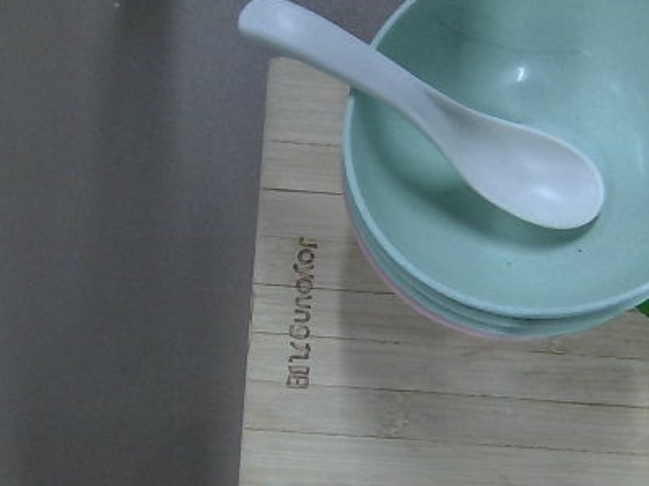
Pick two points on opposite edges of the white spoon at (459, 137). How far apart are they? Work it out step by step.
Physical size ≈ 15.1 cm
Edges: (239, 23), (598, 209)
Apparent size = √((598 - 239)² + (209 - 23)²) = 404 px
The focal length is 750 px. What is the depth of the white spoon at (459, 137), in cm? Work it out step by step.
Depth = focal length × physical size / apparent size = 750 × 15.1 / 404 = 28.0 cm
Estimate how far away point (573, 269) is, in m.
0.289
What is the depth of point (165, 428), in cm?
36.0
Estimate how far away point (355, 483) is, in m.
0.352
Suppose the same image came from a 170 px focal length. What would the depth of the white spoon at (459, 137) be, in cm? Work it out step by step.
Depth = focal length × physical size / apparent size = 170 × 15.1 / 404 = 6.4 cm
